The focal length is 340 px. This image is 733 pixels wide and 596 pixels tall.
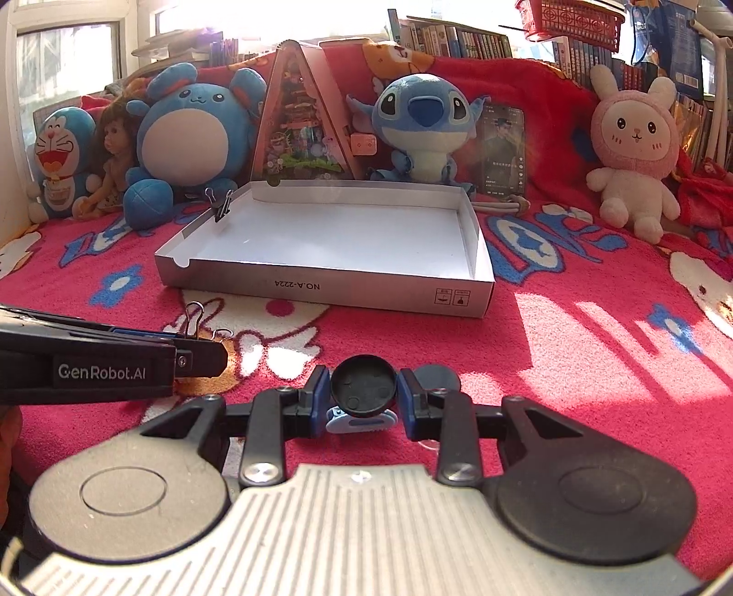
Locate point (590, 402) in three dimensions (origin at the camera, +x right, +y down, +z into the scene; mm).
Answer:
(152, 74, 182)

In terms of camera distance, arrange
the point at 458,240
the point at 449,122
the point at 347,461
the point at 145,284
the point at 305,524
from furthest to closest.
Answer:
the point at 449,122 > the point at 458,240 > the point at 145,284 > the point at 347,461 > the point at 305,524

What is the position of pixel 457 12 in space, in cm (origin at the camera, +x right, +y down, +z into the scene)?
(19.2, -56.8, 50.0)

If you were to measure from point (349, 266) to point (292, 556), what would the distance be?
0.292m

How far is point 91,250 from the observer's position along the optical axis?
36.8 cm

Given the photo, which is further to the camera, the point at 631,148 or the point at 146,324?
the point at 631,148

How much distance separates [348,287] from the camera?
261 millimetres

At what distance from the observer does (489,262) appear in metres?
0.263

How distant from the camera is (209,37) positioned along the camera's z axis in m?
0.489

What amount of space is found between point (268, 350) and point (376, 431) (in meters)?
0.096

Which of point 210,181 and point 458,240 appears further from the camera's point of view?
point 210,181

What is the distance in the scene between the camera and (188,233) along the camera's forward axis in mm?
329

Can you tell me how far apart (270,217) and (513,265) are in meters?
0.294

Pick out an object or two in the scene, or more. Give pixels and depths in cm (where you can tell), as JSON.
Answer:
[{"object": "triangular display box", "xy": [300, 123], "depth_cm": 46.5}, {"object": "pink bunny", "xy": [634, 151], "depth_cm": 36.8}, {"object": "shallow white cardboard box", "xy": [321, 289], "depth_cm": 26.5}, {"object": "blue clip", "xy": [359, 421]}, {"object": "phone", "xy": [505, 150], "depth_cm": 49.0}, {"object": "round black cap", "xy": [363, 386], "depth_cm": 14.8}]

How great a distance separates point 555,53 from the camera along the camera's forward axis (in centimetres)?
41.7

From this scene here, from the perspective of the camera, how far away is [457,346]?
23.7 centimetres

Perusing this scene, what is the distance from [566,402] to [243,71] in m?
0.584

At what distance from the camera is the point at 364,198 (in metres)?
0.446
